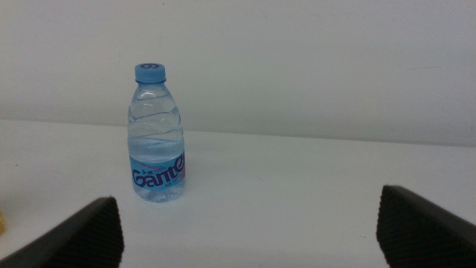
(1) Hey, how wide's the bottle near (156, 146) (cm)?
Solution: 6.4
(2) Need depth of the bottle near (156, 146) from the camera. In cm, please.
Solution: 39.6
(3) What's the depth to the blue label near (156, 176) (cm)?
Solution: 40.8
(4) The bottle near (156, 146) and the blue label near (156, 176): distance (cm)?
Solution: 3.8
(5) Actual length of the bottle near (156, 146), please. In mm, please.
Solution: 171
